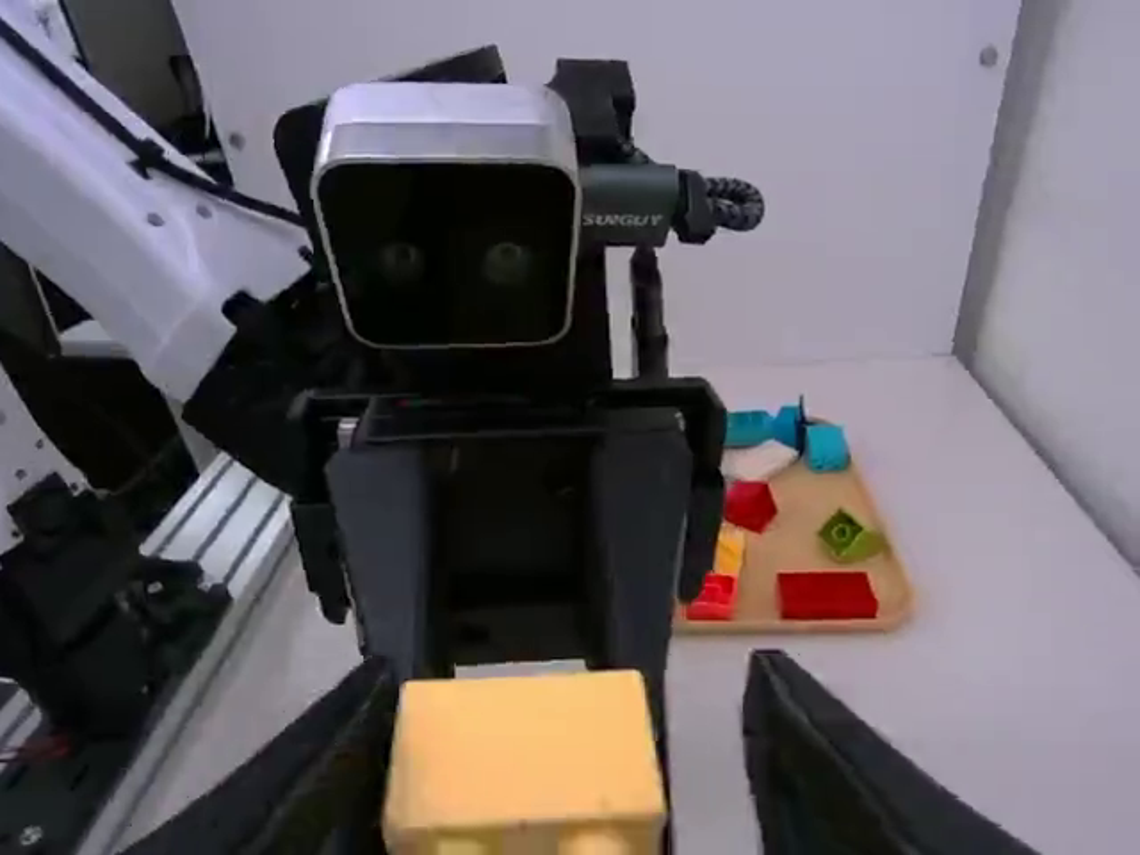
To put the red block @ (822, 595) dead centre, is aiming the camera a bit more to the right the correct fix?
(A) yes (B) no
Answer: A
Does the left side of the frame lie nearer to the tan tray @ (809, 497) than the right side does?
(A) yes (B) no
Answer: B
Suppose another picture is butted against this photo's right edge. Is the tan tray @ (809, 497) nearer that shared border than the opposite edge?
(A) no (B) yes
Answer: B
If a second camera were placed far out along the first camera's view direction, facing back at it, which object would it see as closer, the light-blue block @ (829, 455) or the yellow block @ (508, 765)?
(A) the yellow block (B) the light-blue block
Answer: B
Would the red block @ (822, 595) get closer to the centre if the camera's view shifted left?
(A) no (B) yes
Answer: A
